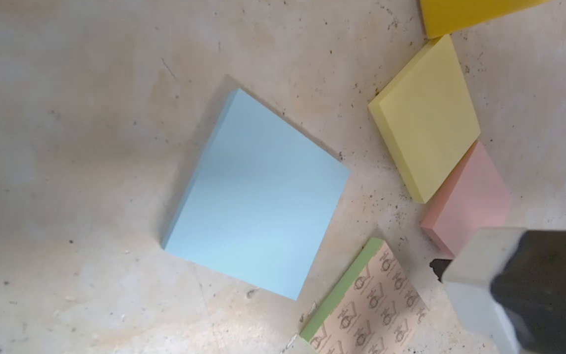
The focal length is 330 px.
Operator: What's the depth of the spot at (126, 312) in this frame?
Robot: 14.5cm.
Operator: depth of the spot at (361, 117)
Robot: 20.4cm.
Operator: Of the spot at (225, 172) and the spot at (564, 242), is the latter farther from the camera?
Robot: No.
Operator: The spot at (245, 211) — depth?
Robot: 16.0cm.
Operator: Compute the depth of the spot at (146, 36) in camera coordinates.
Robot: 14.2cm.
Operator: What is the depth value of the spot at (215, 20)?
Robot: 15.5cm.
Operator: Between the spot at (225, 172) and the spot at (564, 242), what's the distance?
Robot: 13.2cm.
